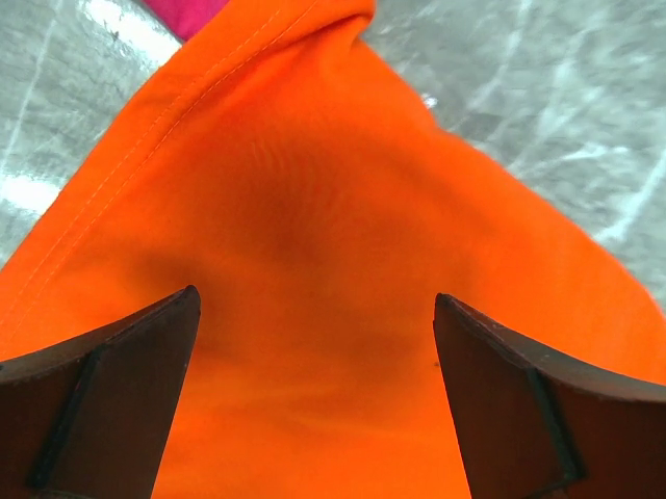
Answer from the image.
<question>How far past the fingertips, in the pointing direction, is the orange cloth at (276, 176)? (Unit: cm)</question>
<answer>5.3cm</answer>
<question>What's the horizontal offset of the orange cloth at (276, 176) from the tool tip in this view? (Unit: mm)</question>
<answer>Left by 18mm</answer>
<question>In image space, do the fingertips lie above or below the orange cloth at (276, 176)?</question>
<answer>Below</answer>
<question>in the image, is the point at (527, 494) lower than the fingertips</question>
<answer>Yes</answer>
